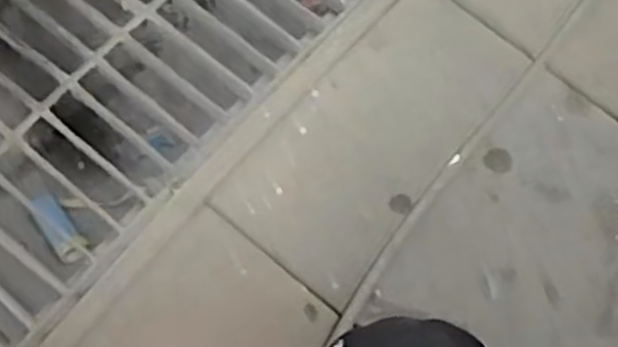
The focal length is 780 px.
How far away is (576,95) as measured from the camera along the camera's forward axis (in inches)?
36.77

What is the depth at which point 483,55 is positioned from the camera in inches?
37.34

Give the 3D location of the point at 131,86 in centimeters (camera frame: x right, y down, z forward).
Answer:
(-21.1, -10.4, 94.9)

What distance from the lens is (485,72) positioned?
93.7 centimetres

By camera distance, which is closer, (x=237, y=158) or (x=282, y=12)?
(x=237, y=158)

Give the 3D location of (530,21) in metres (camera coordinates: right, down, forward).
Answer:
(0.281, -0.194, 0.964)

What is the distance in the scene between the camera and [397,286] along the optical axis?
83.6 centimetres

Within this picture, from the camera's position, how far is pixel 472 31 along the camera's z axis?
96.3cm

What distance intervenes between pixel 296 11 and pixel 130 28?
20.6cm

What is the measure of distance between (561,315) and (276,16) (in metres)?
0.508

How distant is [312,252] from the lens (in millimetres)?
856

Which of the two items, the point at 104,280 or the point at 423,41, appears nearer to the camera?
the point at 104,280

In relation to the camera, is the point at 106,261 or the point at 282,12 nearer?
the point at 106,261

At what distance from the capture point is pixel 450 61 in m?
0.943

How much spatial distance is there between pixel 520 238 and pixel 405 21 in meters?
0.311

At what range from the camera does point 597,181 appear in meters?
0.876

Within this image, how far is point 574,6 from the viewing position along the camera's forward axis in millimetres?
975

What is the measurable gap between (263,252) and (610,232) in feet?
1.279

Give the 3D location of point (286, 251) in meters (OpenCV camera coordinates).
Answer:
(-0.024, 0.086, 0.858)

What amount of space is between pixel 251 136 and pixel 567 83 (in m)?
0.393

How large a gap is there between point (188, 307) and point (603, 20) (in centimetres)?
62.4
